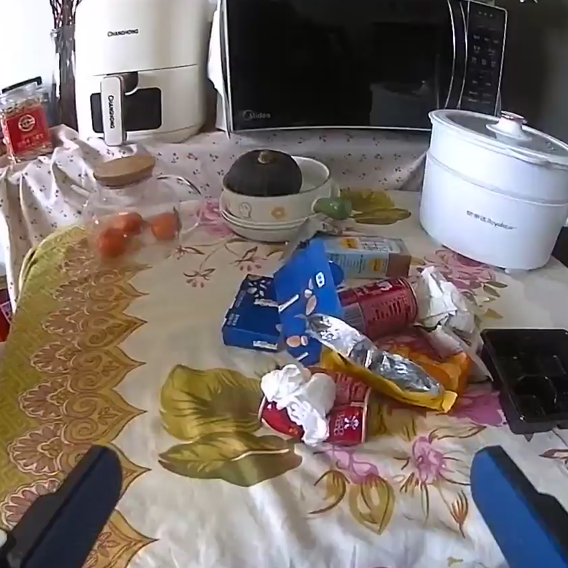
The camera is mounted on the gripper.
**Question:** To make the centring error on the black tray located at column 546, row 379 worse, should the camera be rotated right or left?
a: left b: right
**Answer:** a

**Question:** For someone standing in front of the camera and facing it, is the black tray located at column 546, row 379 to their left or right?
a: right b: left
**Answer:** b

